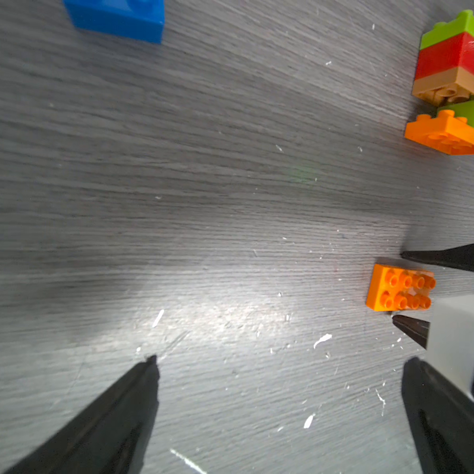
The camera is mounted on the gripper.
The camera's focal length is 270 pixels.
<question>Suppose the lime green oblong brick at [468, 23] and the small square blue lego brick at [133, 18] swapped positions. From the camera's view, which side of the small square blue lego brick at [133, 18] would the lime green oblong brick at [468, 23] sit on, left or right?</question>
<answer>Left</answer>
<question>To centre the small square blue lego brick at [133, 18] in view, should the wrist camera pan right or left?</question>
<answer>Left</answer>
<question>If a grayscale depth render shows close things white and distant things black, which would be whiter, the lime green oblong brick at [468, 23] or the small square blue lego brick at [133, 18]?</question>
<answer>The small square blue lego brick</answer>
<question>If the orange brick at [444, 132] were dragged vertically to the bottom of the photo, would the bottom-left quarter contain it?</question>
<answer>No</answer>
